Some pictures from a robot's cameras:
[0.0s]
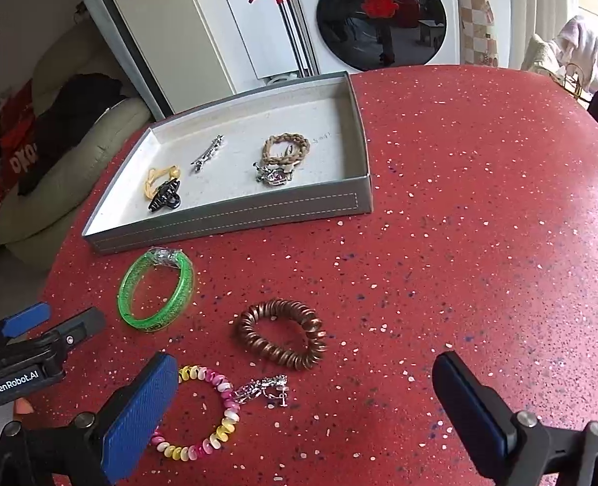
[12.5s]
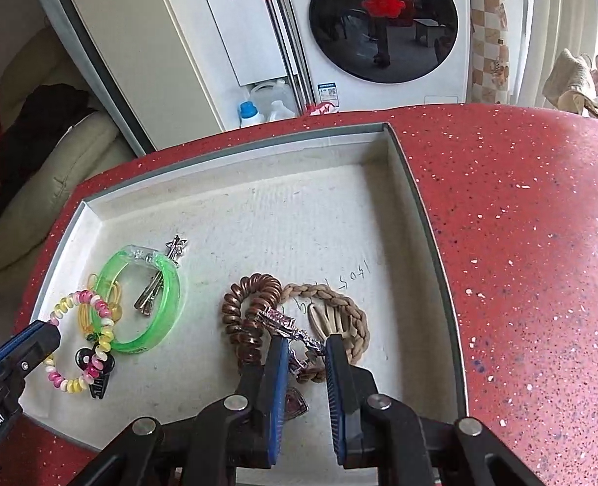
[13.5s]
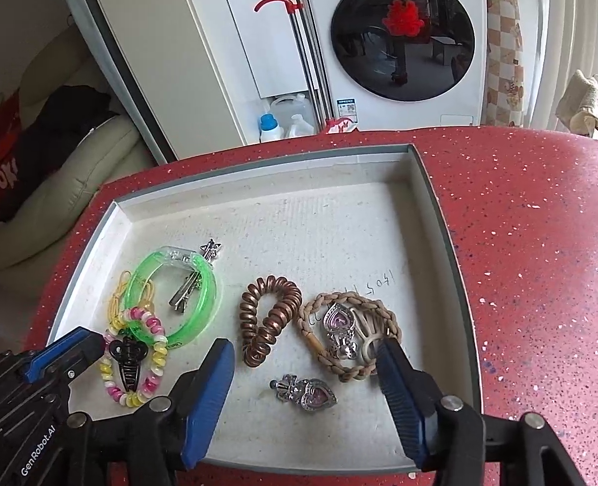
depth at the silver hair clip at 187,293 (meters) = 0.200
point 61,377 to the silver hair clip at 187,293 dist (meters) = 0.107
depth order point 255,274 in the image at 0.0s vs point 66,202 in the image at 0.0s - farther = point 66,202 in the image at 0.0s
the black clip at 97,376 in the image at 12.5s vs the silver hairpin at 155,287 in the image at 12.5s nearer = black clip
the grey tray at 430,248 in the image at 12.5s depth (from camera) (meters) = 0.132
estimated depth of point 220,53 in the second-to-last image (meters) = 0.870
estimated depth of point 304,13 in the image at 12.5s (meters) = 0.760
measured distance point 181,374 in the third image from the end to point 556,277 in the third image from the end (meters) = 0.264
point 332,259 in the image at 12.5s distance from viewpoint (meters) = 0.177
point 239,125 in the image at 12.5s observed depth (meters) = 1.017
